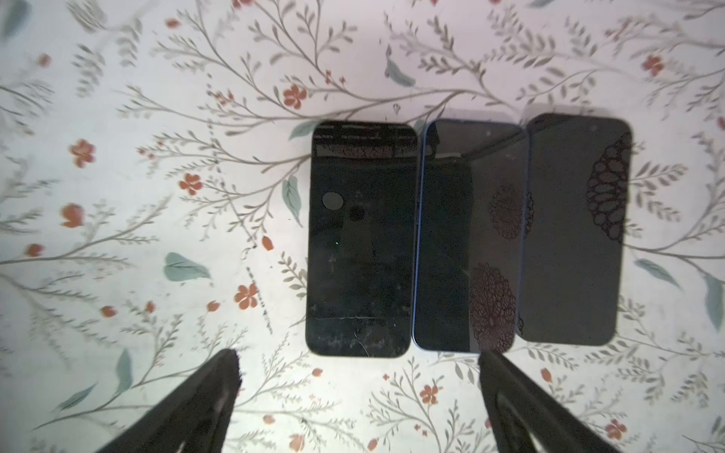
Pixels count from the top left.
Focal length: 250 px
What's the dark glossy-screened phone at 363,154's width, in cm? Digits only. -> 7.2
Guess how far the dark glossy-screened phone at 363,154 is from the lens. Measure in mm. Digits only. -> 174
